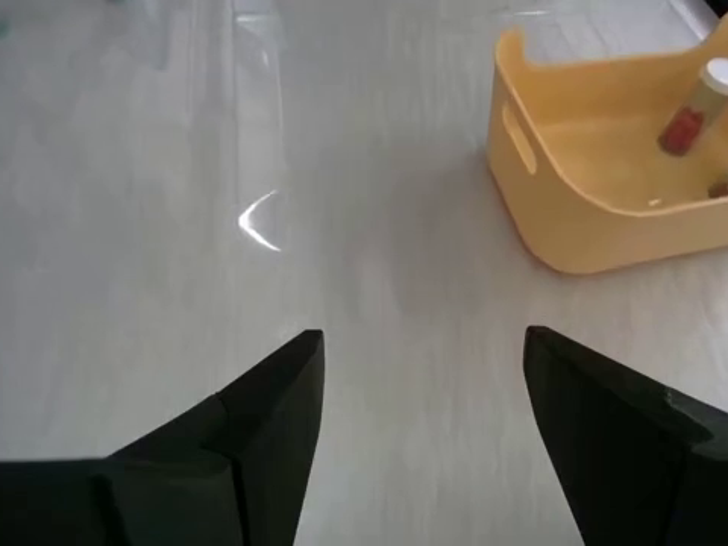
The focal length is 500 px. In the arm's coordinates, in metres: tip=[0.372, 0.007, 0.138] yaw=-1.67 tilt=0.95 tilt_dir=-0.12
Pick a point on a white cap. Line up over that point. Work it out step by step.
White cap: pixel (727, 78)
Going straight down, the gripper lands at: (400, 482)
Offset right in the picture ≈ 0.195 m
Offset up in the picture ≈ 0.216 m
Picture right, in the arm's axes = (cos(yaw), sin(yaw)) = (cos(-1.67), sin(-1.67)) = (-0.099, -0.995)
Picture up, in the arm's axes = (-sin(yaw), cos(yaw)) = (0.995, -0.099)
Move = offset right · picture right + offset up · picture up = 0.195 · (-0.099, -0.995) + 0.216 · (0.995, -0.099) = (0.196, -0.215) m
Goal = tip + move = (0.372, 0.007) + (0.196, -0.215) = (0.568, -0.208) m
Distance to move = √(0.196² + (-0.215)²) = 0.291 m
Lined up to begin with (within 0.02 m)? 0.291 ≥ 0.02, so no
